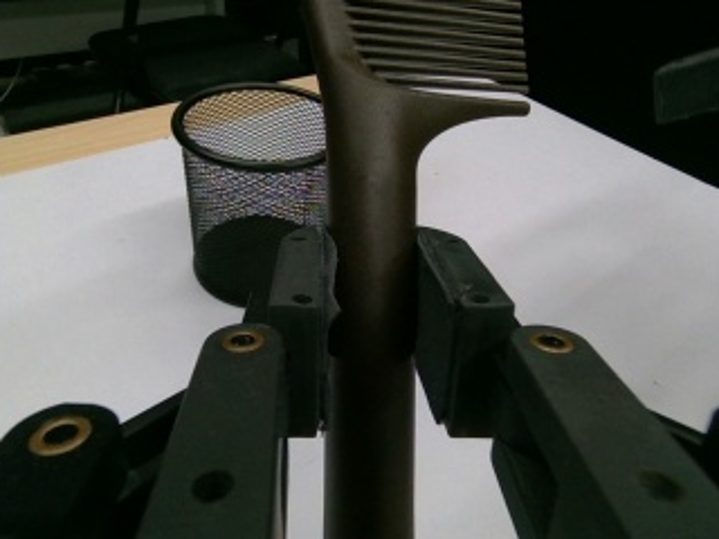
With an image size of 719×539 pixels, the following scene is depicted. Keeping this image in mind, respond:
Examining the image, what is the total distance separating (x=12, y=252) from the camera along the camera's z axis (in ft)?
0.940

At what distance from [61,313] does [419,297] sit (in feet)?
0.792

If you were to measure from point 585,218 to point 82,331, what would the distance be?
37.1cm

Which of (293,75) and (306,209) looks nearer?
(306,209)

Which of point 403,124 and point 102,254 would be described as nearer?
point 403,124

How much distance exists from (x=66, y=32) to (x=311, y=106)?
151.7 cm

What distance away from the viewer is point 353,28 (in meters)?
0.091

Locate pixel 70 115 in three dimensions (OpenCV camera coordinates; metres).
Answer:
(-0.980, -0.523, 1.596)

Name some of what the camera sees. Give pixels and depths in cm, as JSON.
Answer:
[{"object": "brown comb", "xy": [371, 225], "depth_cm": 8.8}]

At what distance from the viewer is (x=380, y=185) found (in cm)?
8.8

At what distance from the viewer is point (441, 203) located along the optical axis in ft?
1.277

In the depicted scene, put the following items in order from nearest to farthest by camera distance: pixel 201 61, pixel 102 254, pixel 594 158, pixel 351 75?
1. pixel 351 75
2. pixel 102 254
3. pixel 594 158
4. pixel 201 61

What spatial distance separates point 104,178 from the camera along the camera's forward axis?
0.354 m

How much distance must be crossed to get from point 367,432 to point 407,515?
0.062 ft

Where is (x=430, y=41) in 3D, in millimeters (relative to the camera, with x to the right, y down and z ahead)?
(14, -45, 97)

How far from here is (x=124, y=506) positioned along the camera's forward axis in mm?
60

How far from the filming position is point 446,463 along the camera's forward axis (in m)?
0.230

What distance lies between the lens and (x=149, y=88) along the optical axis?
982 millimetres
